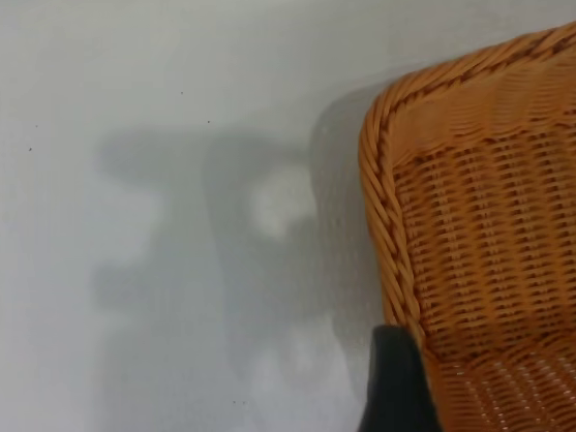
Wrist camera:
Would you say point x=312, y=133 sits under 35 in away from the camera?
Yes
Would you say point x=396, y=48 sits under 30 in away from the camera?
Yes
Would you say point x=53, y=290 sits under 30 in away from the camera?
Yes
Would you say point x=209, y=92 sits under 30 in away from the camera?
Yes
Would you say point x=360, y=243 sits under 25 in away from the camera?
Yes
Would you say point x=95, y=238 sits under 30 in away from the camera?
Yes
